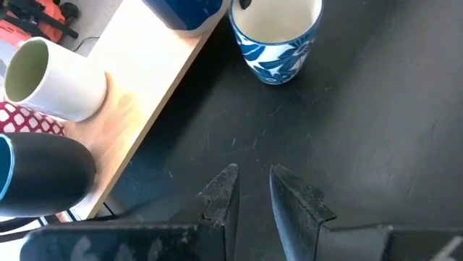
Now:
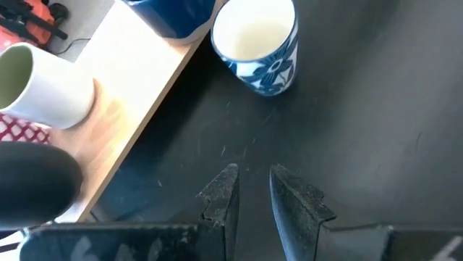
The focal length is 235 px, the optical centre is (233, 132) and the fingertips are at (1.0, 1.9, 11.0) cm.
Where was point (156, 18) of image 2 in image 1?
[167, 10]
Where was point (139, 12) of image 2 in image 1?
[150, 4]
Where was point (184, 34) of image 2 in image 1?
[193, 26]
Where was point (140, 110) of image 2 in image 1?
[151, 103]
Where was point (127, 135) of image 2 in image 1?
[138, 128]
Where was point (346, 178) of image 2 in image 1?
[354, 173]
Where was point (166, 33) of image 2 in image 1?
[176, 25]
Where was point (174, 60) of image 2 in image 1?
[183, 52]
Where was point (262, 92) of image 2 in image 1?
[274, 80]
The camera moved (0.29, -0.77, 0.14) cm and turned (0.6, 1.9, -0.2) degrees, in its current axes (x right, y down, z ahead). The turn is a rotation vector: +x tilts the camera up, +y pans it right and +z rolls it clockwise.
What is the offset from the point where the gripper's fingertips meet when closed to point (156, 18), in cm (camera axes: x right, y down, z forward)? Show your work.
In image 1: (167, 10)
Lens distortion: small
Without the rotation = (167, 10) rotated by (-0.6, -1.9, 0.2) degrees = (159, 12)
Disparity in y = 12 - 18 = -6 px, too small to triangulate
Estimated depth ~ 26.8 cm
Right of the camera ~ -8.9 cm
Down from the camera ~ -13.1 cm
Offset = (right, down, depth) - fingertips = (-8.9, -13.1, 26.8) - (1.0, 1.9, 11.0) = (-9.9, -15.0, 15.8) cm
Between the fingers? no
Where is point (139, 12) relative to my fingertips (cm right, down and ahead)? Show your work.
In image 1: (150, 4)
Lens distortion: small
Without the rotation = (150, 4) rotated by (-0.6, -1.9, 0.2) degrees = (142, 5)
Disparity in y = 5 - 12 = -7 px, too small to triangulate
Estimated depth ~ 26.3 cm
Right of the camera ~ -10.7 cm
Down from the camera ~ -13.5 cm
Offset = (right, down, depth) - fingertips = (-10.7, -13.5, 26.3) - (1.0, 1.9, 11.0) = (-11.7, -15.4, 15.3) cm
Between the fingers? no
